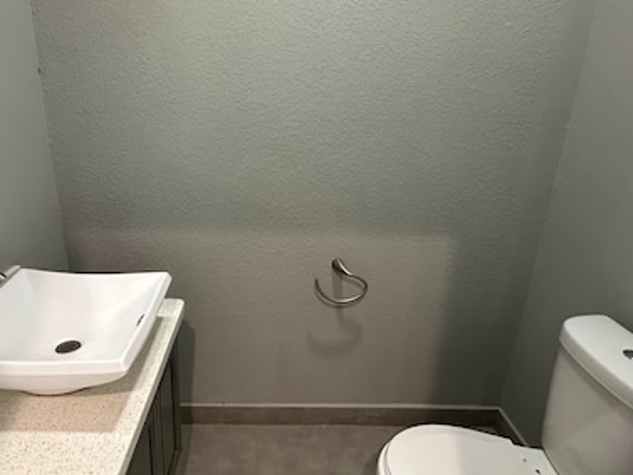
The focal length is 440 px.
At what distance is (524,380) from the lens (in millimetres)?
1785

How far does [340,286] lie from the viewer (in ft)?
5.62

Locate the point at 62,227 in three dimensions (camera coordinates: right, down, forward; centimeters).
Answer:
(-93, -4, 155)

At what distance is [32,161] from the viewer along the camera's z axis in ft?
4.39

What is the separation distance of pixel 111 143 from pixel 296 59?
0.68 metres

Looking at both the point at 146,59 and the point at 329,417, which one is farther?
the point at 329,417

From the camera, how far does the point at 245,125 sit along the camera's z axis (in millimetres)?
1470

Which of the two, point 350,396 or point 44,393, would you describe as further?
point 350,396

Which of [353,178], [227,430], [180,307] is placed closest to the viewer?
[180,307]

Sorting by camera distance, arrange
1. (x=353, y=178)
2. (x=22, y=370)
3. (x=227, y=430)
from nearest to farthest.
(x=22, y=370), (x=353, y=178), (x=227, y=430)

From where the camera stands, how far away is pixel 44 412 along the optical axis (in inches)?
33.6

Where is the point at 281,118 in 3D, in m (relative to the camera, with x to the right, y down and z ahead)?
(-0.12, -0.40, 1.47)

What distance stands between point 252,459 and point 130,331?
0.98 m

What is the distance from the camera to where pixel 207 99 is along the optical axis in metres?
1.43

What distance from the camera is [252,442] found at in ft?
5.98

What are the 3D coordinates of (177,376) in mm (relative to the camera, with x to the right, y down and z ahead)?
(-459, 451, 1416)

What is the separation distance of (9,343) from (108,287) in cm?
29

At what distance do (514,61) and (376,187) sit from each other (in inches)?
22.9

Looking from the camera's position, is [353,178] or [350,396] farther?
[350,396]

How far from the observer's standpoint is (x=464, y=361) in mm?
1865

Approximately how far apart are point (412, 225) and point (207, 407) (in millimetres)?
1135

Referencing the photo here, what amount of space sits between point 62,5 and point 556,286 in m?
1.85

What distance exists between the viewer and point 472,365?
6.15 feet
